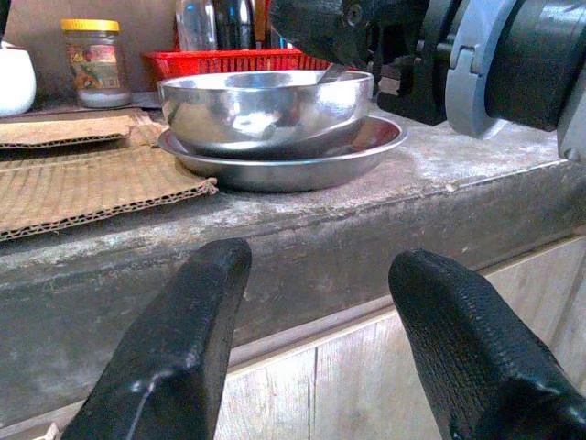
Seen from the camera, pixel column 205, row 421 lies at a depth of 6 centimetres.
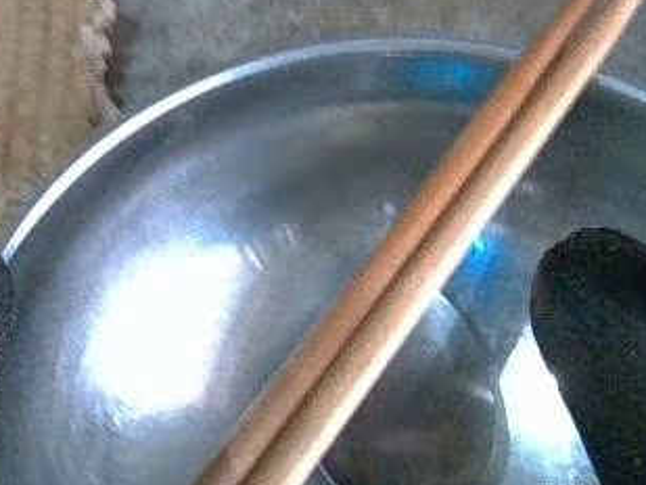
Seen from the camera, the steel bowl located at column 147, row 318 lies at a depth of 16 centimetres.
